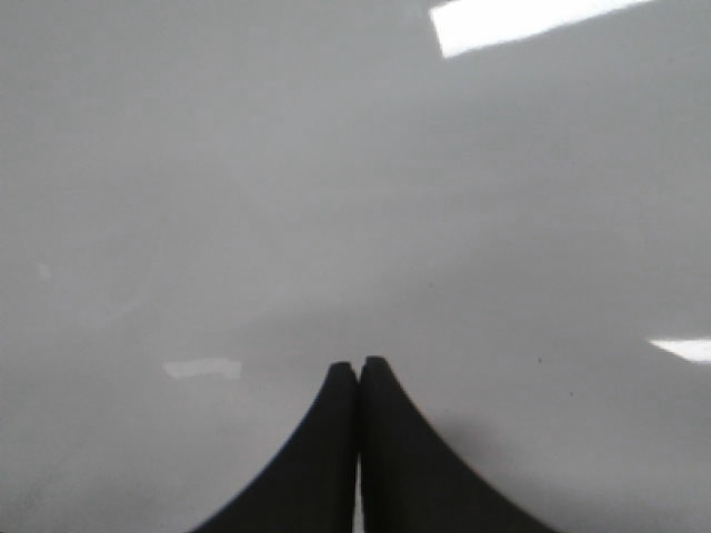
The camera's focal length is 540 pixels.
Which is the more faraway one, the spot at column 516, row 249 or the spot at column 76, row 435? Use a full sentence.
Of the spot at column 516, row 249 and the spot at column 76, row 435, the one with the larger depth is the spot at column 76, row 435.
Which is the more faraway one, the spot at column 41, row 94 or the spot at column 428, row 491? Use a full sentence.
Of the spot at column 41, row 94 and the spot at column 428, row 491, the one with the larger depth is the spot at column 41, row 94.
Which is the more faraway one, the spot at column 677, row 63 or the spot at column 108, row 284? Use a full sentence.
Of the spot at column 677, row 63 and the spot at column 108, row 284, the one with the larger depth is the spot at column 108, row 284.
